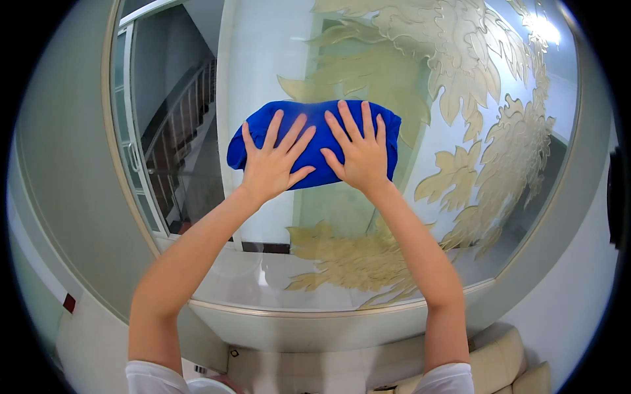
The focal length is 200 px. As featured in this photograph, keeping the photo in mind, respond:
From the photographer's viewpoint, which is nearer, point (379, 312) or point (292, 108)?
point (292, 108)

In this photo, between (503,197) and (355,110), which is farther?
(503,197)

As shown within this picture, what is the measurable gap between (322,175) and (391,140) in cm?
13.3

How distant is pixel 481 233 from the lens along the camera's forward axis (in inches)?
21.26

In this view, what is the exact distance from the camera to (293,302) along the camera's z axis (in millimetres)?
1528

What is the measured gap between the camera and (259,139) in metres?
0.30

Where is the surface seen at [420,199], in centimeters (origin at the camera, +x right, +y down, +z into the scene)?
(24.1, 0.3, 42.6)

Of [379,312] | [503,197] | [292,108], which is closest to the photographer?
[292,108]

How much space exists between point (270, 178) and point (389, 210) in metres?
0.20

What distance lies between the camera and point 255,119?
288 millimetres

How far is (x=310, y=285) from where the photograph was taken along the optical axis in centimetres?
59.9

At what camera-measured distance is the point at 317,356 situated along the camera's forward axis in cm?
113.9

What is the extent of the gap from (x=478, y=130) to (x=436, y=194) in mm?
187

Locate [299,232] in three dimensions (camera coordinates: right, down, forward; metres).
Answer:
(-0.125, 0.250, 1.444)

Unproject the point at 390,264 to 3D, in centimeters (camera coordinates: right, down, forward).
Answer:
(22.3, 20.1, 56.4)

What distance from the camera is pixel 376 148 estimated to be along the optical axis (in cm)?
32.2

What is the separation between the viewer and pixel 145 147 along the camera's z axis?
58.65 inches

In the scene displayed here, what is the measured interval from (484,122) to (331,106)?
0.36m

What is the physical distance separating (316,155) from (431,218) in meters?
0.34

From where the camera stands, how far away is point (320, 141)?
319mm

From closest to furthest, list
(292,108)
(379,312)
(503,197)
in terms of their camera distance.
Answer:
(292,108) → (503,197) → (379,312)

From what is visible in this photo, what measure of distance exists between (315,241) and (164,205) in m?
1.87

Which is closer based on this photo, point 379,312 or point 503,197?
point 503,197
